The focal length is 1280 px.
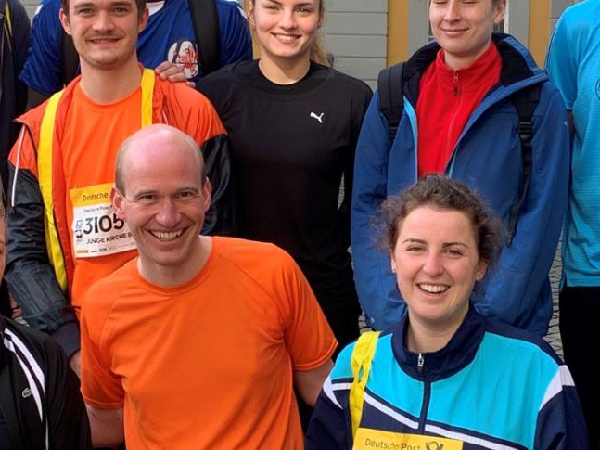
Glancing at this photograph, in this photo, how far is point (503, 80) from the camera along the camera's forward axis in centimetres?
324

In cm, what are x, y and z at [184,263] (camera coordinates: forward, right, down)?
(297, -27, 9)

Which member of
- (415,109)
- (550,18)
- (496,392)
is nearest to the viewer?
(496,392)

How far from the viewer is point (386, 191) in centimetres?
332

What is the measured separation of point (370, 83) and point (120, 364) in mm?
15980

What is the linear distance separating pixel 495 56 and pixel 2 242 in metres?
1.33

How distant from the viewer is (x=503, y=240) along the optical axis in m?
2.96

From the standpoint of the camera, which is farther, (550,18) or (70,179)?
(550,18)

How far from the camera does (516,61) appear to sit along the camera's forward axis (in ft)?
10.7

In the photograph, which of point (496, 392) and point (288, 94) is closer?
point (496, 392)

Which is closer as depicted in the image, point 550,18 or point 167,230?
point 167,230

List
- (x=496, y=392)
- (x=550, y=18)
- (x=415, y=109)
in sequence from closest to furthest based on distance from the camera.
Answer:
(x=496, y=392)
(x=415, y=109)
(x=550, y=18)

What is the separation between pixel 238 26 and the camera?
3.96 meters

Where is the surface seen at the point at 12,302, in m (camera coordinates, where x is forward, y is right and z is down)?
(3.69, -0.83, 0.22)

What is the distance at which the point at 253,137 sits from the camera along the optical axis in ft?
11.4

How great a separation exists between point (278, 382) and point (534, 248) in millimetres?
707

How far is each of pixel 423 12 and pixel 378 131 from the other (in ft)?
49.4

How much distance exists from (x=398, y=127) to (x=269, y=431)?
2.78 ft

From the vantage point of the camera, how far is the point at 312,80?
3.58 meters

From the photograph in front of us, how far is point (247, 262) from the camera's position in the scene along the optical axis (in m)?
3.03

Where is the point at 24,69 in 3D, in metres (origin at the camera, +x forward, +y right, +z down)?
(3.74, -0.82, -0.46)

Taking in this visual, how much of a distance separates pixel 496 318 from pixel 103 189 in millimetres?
1036

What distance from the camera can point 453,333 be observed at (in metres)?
2.83
